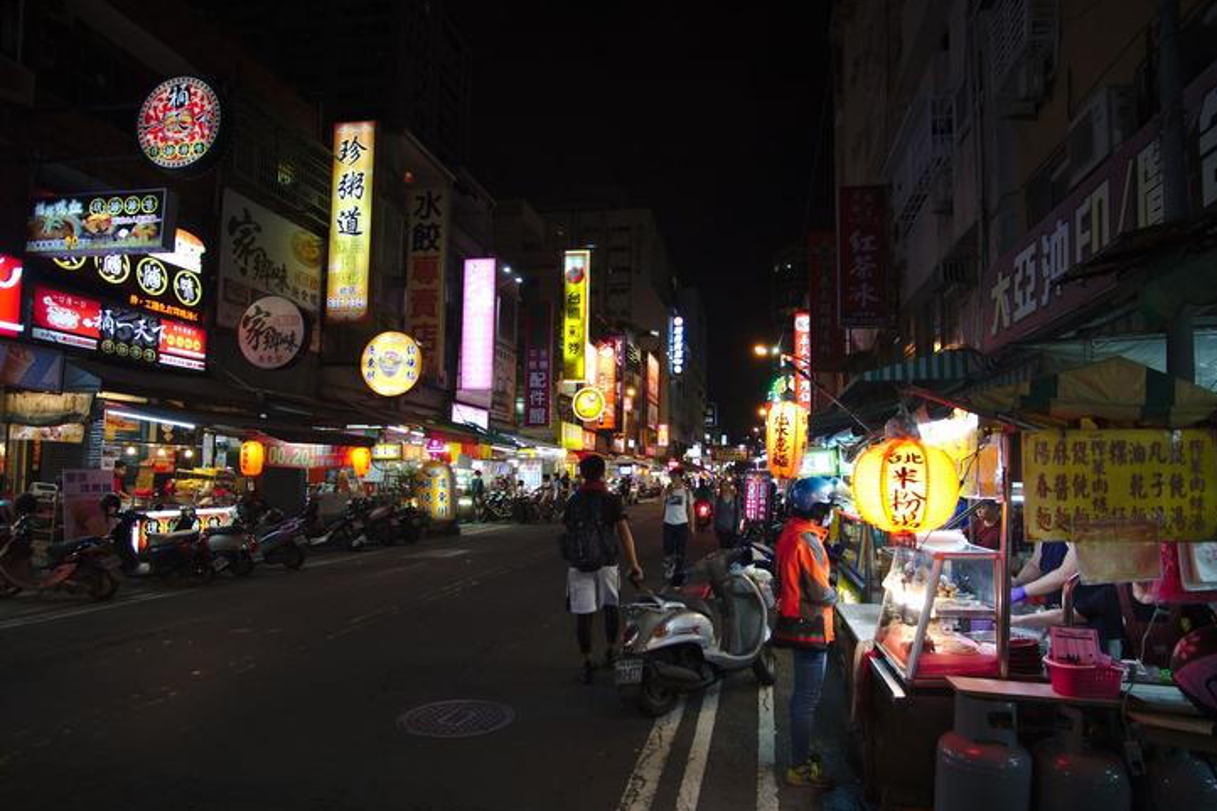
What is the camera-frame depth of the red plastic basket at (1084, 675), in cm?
357.8
